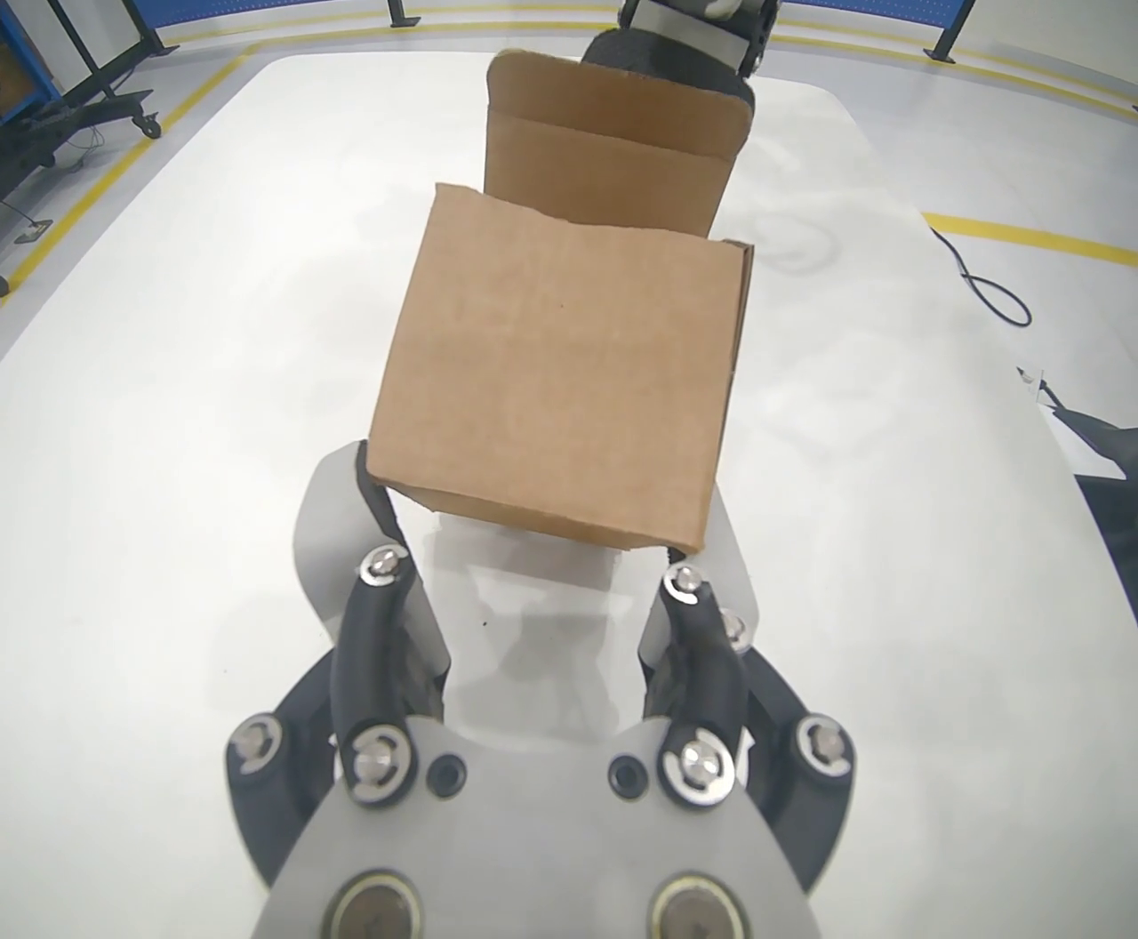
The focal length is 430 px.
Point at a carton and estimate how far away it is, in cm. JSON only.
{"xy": [560, 374], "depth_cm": 9.7}
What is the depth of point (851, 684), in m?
0.150
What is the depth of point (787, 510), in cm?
18.4
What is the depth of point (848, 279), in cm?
26.0
